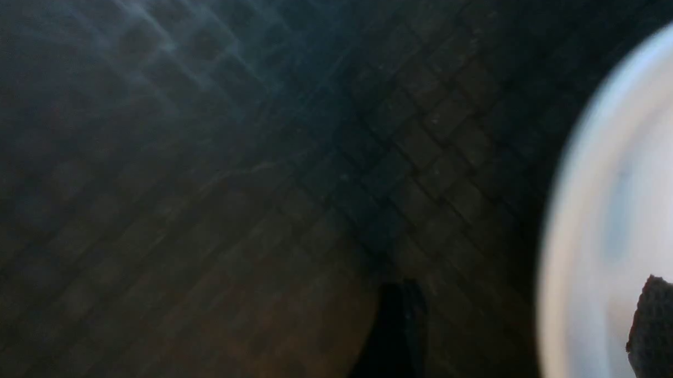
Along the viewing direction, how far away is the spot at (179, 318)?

about 121 mm

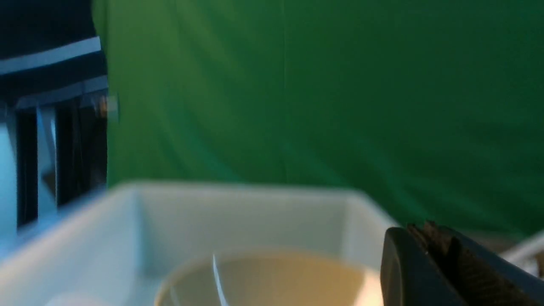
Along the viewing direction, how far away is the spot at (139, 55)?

about 691 mm

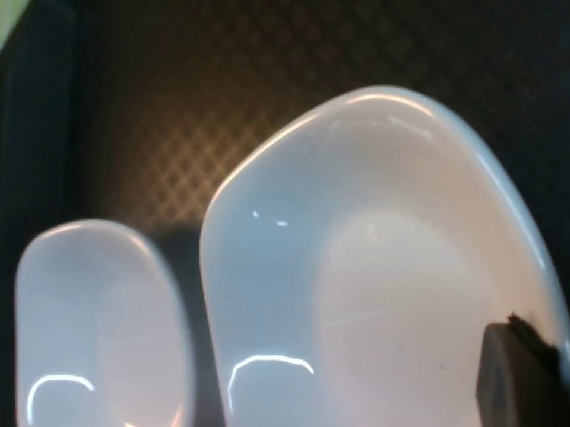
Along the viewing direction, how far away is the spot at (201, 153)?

about 242 mm

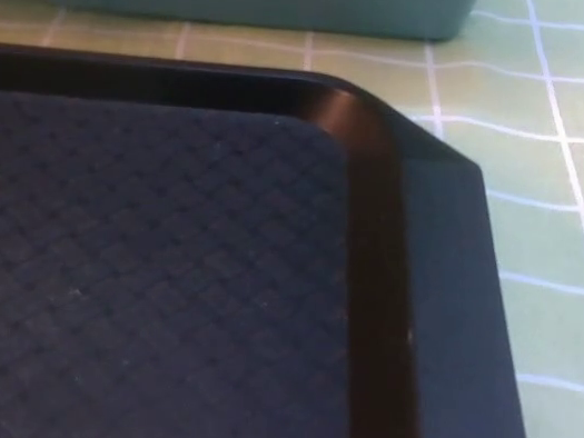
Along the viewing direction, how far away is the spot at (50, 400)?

about 257 mm

